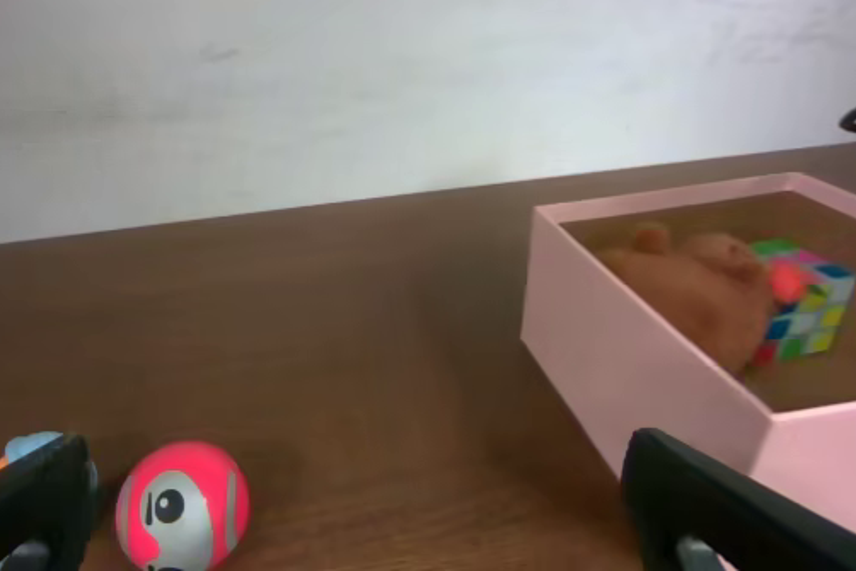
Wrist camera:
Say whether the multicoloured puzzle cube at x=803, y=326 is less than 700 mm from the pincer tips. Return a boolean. true
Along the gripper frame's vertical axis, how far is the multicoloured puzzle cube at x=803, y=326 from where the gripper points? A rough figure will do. down: 11 cm
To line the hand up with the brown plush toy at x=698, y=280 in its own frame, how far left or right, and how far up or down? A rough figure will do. right: 18 cm, down: 7 cm
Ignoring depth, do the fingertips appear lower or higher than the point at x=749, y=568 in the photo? higher
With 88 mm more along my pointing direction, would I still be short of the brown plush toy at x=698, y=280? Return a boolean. true
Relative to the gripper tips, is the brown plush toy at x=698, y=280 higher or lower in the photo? higher
